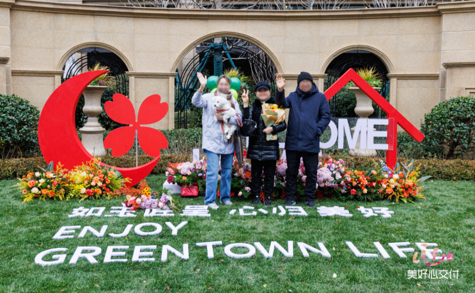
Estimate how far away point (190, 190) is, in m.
5.66
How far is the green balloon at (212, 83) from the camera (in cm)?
716.8
